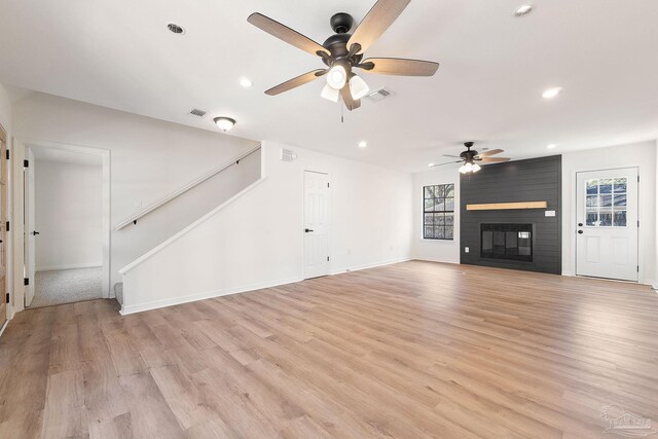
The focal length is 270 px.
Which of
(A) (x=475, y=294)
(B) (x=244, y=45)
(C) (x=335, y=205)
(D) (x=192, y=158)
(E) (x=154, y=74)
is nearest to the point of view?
(B) (x=244, y=45)

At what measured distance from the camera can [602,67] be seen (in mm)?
2596

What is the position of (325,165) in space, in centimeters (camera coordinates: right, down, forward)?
(-8, -120, 606)

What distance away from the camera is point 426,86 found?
117 inches

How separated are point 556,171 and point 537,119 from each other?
9.82 ft

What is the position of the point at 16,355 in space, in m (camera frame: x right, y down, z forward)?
(-2.80, 1.22, 2.46)

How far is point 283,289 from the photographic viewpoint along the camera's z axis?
4852 mm

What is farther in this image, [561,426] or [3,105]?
[3,105]

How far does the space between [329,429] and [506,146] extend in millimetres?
5797

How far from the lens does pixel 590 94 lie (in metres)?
3.15

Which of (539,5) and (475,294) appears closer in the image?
(539,5)

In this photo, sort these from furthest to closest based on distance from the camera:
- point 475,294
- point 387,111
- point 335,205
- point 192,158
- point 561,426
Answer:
point 335,205, point 192,158, point 475,294, point 387,111, point 561,426

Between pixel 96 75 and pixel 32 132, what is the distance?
87.3 inches

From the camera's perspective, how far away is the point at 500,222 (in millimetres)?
6922

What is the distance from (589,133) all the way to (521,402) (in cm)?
493

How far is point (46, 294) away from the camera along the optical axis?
14.4ft

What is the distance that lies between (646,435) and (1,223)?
5707mm

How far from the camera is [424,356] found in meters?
2.44

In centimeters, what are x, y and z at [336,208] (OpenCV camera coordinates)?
(18, -26, 629)

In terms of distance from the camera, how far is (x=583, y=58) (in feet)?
8.06

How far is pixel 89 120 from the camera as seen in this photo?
4.32m

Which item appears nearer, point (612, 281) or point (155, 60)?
point (155, 60)

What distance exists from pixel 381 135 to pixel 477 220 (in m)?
4.26
